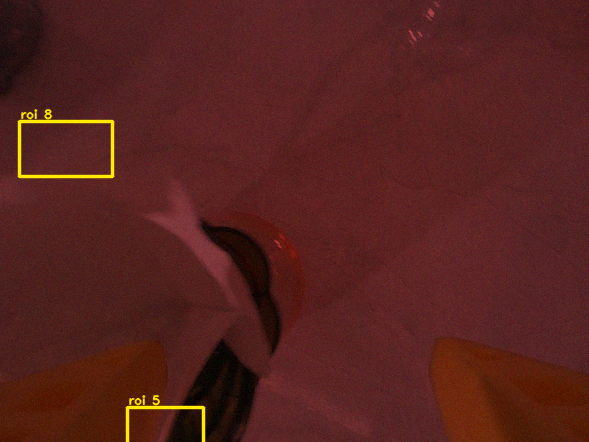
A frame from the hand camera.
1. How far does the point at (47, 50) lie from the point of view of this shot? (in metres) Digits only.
0.299
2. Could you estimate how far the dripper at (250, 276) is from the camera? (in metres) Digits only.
0.173
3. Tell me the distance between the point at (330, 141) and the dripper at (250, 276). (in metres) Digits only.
0.137
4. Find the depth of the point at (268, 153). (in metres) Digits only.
0.274
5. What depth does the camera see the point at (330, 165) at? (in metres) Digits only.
0.268
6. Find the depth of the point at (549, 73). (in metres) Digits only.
0.253
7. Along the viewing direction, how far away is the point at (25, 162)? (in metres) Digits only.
0.297
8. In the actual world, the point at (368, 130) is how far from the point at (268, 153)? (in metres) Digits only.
0.076
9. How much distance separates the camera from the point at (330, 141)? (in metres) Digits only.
0.269
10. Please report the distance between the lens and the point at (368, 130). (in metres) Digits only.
0.266
